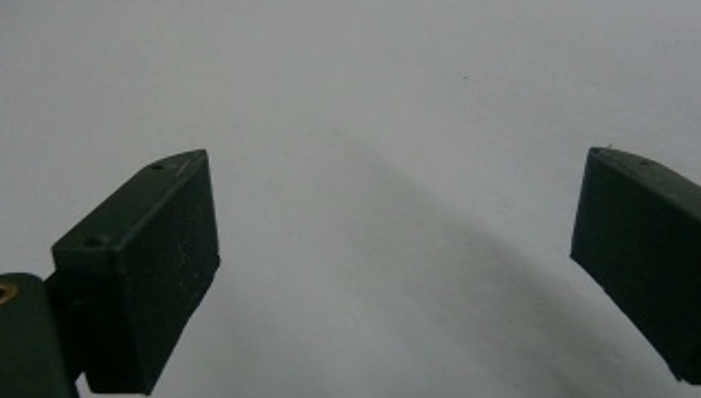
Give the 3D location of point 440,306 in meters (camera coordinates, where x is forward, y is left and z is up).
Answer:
(0.132, -0.025, -0.030)

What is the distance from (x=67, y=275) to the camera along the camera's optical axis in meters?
0.068

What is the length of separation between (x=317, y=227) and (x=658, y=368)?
3.85 inches

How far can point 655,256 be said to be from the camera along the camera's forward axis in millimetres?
77

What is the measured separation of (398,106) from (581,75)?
0.060 m

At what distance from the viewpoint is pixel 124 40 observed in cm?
21.9

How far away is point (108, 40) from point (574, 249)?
21.8cm

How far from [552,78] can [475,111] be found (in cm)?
2.7

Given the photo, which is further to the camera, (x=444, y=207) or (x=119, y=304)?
(x=444, y=207)

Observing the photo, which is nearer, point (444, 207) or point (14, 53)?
point (444, 207)

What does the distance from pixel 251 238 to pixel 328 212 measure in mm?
27

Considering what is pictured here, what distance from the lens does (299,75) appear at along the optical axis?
18.2 cm

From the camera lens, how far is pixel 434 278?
13.6 cm

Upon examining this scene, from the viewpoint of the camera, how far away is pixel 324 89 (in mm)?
176

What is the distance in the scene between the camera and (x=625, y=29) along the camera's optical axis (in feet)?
0.503

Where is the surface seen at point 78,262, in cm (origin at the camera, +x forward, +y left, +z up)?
(6.7, 3.8, -0.9)

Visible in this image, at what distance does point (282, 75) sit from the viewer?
0.604ft

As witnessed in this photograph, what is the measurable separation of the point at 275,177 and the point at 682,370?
0.125 metres

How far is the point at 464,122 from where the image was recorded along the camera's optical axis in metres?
0.155

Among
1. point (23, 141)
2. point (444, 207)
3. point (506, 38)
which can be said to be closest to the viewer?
point (444, 207)

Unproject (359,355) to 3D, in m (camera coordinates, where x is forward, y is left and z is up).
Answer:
(0.132, -0.003, -0.043)

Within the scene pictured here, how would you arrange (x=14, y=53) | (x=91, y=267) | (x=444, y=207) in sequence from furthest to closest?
(x=14, y=53), (x=444, y=207), (x=91, y=267)

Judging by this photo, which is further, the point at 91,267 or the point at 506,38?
the point at 506,38
